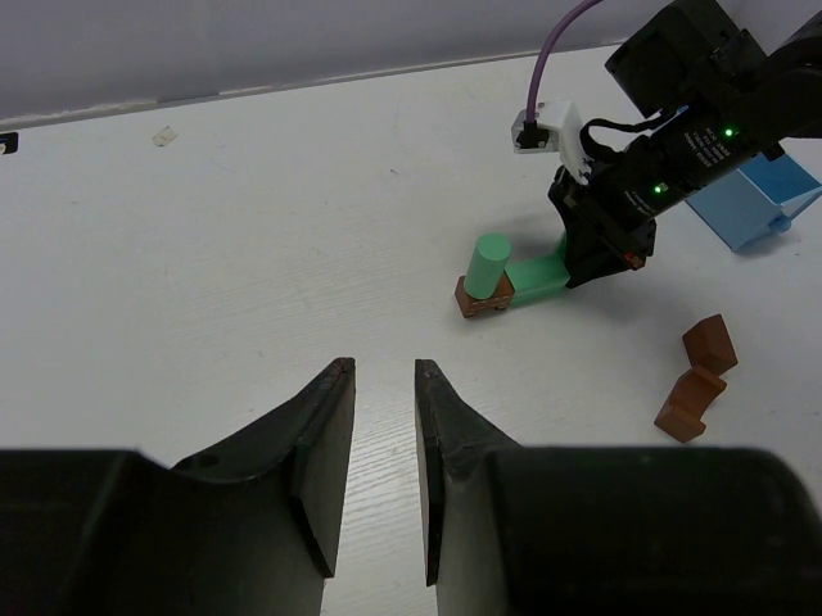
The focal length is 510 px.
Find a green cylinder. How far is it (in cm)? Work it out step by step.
Location: (492, 250)
Endpoints: (470, 260), (503, 271)
Size in the image = √((503 − 470)² + (271 − 260)²) = 35 px
True size ≈ 2.9 cm
Depth = focal length × true size ÷ size in the image = 510 × 2.9 ÷ 35 = 42.3 cm
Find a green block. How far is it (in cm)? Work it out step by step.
Location: (543, 276)
Endpoints: (531, 259), (549, 296)
Size in the image = √((549 − 531)² + (296 − 259)²) = 41 px
True size ≈ 4.1 cm
Depth = focal length × true size ÷ size in the image = 510 × 4.1 ÷ 41 = 51.0 cm
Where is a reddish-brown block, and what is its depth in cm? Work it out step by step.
Location: (698, 388)
Endpoints: (673, 437), (709, 372)
Size in the image = √((709 − 673)² + (437 − 372)²) = 74 px
True size ≈ 6.5 cm
Depth = focal length × true size ÷ size in the image = 510 × 6.5 ÷ 74 = 44.8 cm
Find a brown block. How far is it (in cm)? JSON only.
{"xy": [709, 345], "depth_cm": 44.8}
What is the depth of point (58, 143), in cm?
55.7
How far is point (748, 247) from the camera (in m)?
0.553
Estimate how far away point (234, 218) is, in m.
0.520
